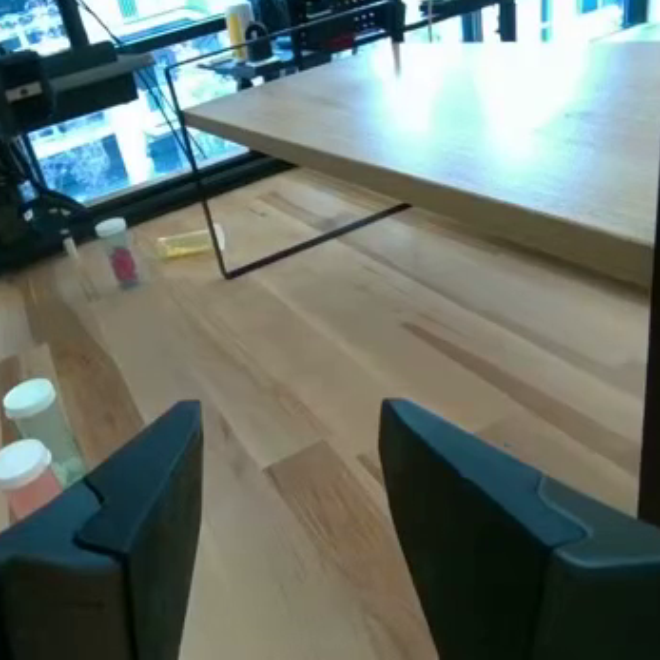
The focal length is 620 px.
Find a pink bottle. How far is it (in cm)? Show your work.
Position in the image: (21, 463)
Opposite edges: (2, 490), (50, 459)
Size in the image = √((50 - 2)² + (490 - 459)²) = 57 px
Real size ≈ 2.4 cm
Distance = focal length · real size / size in the image = 620 · 2.4 / 57 = 26.1 cm
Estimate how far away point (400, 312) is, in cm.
42.9
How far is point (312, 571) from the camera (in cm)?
26.4
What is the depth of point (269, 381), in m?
0.394
